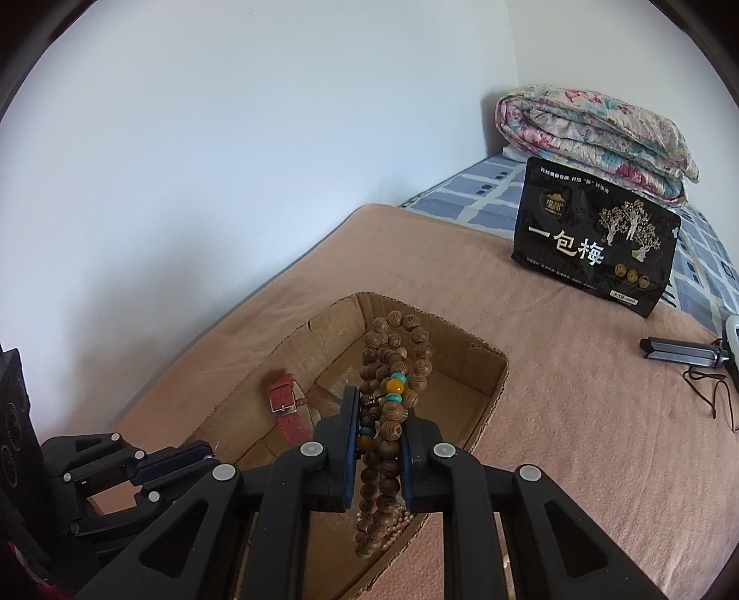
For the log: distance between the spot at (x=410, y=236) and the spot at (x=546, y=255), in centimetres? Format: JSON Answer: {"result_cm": 21.7}
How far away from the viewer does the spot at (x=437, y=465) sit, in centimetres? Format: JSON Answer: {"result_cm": 7.4}
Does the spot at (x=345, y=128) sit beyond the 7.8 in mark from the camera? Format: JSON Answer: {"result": true}
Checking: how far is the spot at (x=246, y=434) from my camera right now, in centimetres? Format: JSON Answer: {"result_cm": 22.9}
